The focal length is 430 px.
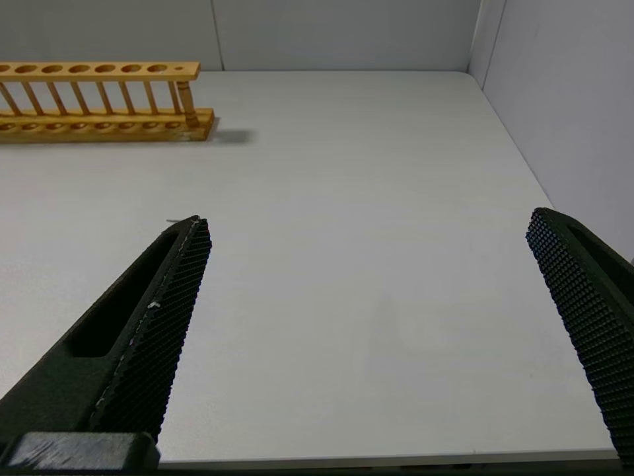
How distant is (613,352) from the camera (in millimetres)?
82

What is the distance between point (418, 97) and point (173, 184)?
1.399 feet

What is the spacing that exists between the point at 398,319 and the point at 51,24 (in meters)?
0.731

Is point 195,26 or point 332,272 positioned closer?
point 332,272

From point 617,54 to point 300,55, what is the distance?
49.6cm

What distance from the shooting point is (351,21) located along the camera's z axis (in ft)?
2.352

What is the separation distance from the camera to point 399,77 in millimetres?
770

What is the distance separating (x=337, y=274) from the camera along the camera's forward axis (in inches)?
14.77

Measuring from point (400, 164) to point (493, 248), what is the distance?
172 mm

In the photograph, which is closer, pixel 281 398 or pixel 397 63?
pixel 281 398

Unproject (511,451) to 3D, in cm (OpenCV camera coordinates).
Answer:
(12.0, 13.2, 25.6)

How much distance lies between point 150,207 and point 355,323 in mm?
245

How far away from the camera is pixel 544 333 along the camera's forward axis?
0.337m

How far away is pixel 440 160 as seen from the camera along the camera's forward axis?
1.801 feet

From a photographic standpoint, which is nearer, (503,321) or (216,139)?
(503,321)

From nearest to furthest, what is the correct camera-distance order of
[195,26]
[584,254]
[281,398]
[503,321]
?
1. [584,254]
2. [281,398]
3. [503,321]
4. [195,26]

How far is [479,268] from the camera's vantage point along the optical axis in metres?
0.394

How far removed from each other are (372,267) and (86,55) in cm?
65.2

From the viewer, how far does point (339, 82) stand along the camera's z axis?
0.743 metres

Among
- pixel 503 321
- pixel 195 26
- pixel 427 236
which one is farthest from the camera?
pixel 195 26

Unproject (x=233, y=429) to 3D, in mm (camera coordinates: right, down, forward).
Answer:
(-47, 107, 242)

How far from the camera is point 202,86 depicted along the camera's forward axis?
0.723 metres

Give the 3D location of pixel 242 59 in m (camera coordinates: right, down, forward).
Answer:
(-0.129, -0.308, 0.751)
